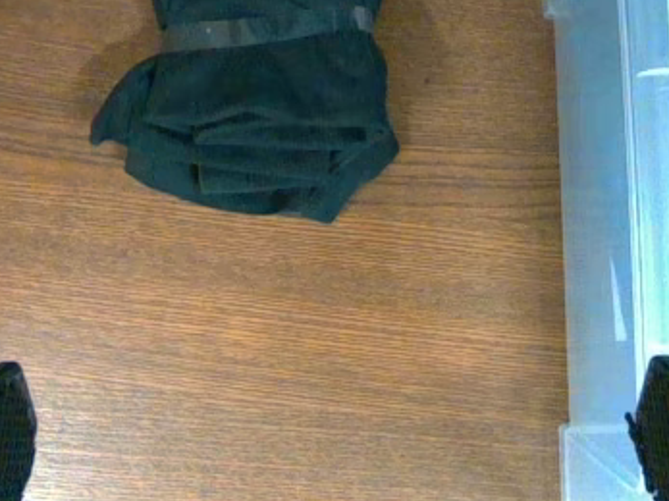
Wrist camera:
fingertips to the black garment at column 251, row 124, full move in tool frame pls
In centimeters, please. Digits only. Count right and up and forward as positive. (-4.0, -3.2, 19.2)
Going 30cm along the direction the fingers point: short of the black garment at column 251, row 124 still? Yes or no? no
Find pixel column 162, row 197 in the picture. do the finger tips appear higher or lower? lower
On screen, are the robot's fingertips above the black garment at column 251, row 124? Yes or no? no
